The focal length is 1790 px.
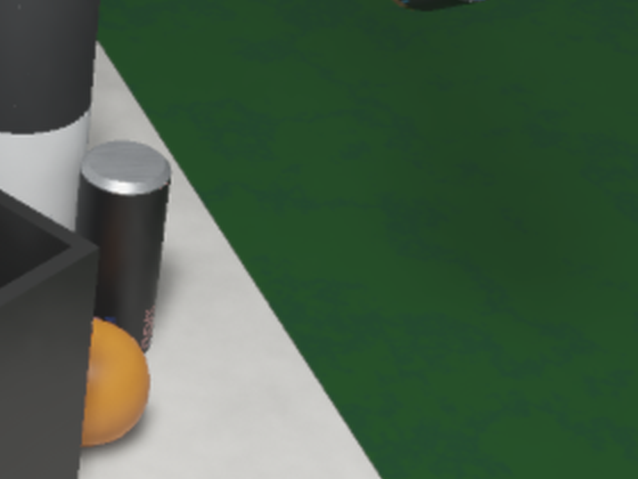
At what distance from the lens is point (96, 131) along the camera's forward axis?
1304mm

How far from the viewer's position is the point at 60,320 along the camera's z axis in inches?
35.34

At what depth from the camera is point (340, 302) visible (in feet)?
8.70

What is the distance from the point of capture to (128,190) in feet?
3.32

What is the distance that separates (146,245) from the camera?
40.96 inches
